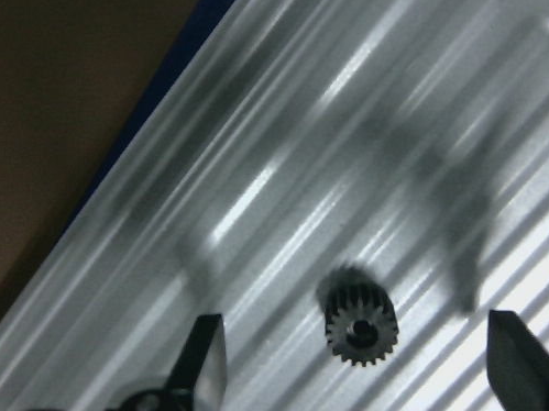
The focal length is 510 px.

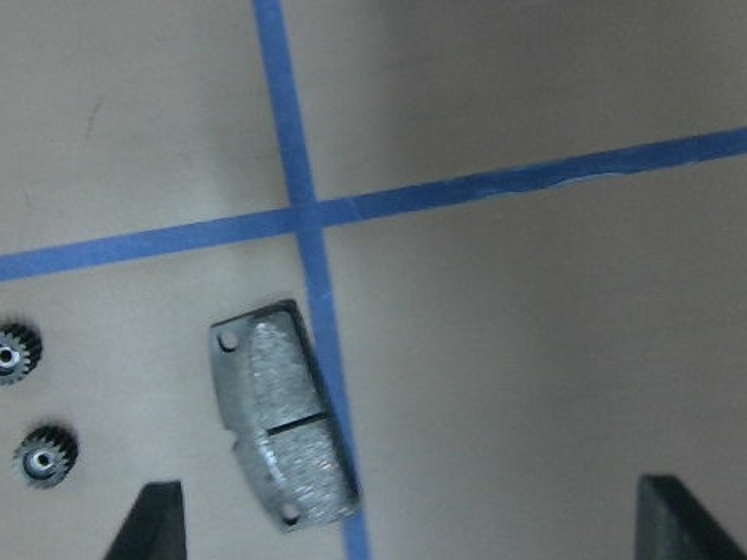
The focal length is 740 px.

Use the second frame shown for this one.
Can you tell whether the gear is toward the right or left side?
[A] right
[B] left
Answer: [B]
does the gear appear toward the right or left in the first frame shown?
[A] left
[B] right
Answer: [B]
